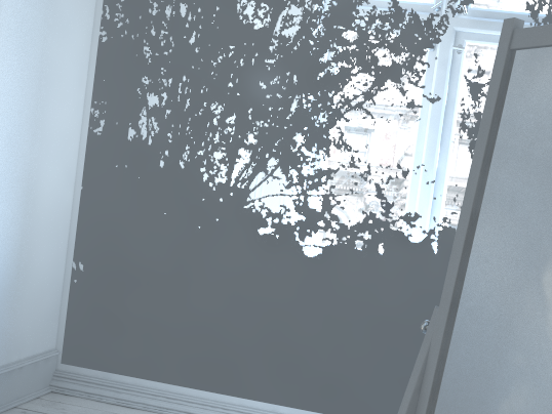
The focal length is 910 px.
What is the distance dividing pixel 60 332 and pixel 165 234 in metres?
1.02

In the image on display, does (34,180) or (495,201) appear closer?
(495,201)

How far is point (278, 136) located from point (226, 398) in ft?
4.13

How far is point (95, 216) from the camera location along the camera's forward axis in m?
3.45

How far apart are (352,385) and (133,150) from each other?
1171mm

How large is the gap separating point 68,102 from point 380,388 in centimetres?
180

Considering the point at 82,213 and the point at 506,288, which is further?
the point at 82,213

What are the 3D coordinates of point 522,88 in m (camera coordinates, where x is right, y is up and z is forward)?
(0.47, 0.23, 1.70)

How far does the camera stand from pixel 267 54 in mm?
3246

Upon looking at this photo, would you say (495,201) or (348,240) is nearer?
(495,201)

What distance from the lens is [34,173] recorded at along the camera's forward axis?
3751 mm

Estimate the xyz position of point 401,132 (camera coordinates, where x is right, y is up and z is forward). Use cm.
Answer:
(52, 31, 376)

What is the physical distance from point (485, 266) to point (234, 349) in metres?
1.75

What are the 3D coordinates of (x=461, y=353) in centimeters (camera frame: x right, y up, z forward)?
(35, -28, 172)

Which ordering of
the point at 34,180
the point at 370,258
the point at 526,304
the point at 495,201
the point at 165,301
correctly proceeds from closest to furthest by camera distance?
1. the point at 526,304
2. the point at 495,201
3. the point at 370,258
4. the point at 165,301
5. the point at 34,180

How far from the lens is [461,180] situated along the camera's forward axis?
369cm

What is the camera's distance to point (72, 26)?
386 centimetres

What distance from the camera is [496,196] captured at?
5.61 ft

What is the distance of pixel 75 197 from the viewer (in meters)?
4.07

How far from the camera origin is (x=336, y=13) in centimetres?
317

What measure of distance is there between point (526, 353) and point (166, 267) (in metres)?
2.03

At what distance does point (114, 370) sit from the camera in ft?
11.3

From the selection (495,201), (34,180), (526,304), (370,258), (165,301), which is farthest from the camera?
(34,180)
